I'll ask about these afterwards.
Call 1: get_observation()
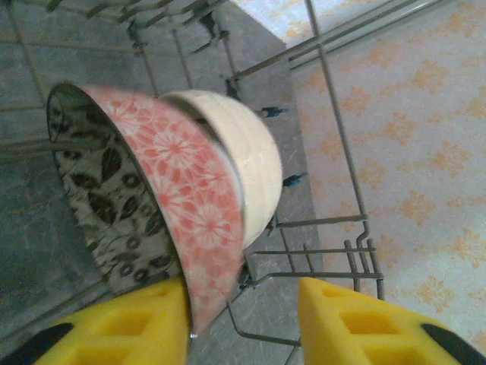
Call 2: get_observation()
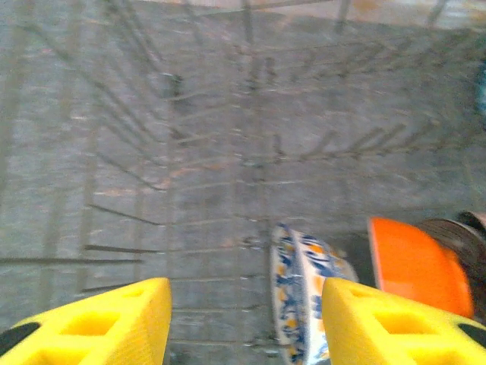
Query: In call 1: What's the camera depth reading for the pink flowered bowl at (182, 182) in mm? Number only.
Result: 87
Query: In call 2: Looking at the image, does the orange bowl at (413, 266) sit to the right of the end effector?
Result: Yep
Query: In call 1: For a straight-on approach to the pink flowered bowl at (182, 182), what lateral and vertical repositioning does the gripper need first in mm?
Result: 19 to the left and 34 up
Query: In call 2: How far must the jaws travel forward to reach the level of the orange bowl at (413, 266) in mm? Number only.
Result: 91
